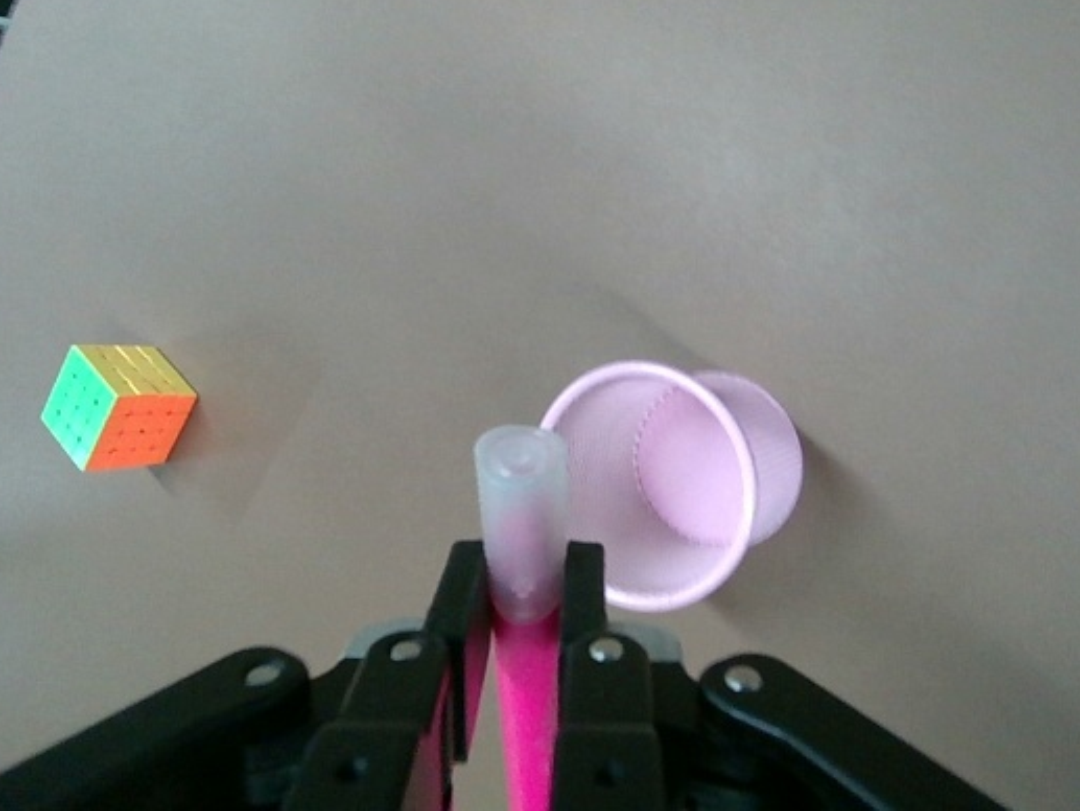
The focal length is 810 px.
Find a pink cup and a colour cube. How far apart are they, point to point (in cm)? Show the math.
Pink cup: pixel (684, 460), depth ≈ 37.9 cm
Colour cube: pixel (118, 408), depth ≈ 50.0 cm
Difference in the image plane ≈ 33.6 cm
Depth difference = 50.0 − 37.9 = 12.1 cm
Straight-line distance = √(difference in the image plane² + depth difference²) = √(33.6² + 12.1²) = 35.7 cm
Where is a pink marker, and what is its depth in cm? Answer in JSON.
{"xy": [521, 460], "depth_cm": 14.8}
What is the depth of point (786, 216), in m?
0.368
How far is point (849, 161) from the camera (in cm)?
35.6
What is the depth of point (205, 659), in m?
0.528
